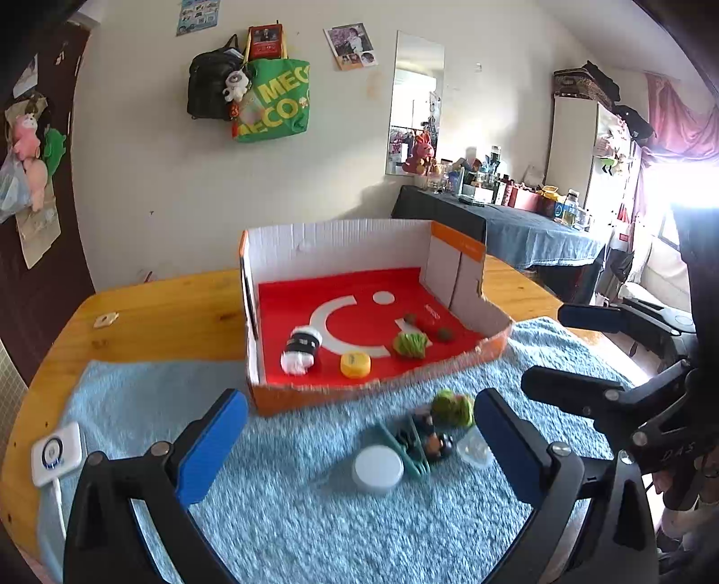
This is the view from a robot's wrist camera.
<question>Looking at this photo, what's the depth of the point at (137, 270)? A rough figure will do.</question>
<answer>About 113 centimeters</answer>
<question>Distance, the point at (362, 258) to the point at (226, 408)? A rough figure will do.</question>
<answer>About 35 centimeters</answer>
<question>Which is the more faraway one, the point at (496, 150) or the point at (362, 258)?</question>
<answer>The point at (496, 150)</answer>
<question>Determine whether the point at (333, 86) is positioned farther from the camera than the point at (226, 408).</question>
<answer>Yes</answer>
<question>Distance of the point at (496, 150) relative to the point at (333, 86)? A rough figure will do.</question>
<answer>About 97 centimeters</answer>
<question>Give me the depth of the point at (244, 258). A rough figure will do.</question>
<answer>About 25 centimeters</answer>
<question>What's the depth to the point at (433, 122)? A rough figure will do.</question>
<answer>About 121 centimeters</answer>
